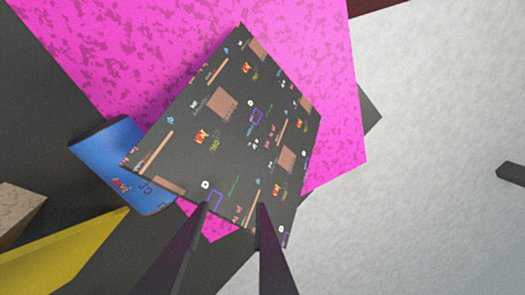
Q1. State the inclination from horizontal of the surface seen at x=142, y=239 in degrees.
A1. About 0 degrees

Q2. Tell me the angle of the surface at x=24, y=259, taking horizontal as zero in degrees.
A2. About 57 degrees

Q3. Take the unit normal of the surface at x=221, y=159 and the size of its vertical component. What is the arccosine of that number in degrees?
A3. About 40 degrees

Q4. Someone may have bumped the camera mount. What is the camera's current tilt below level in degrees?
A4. About 62 degrees

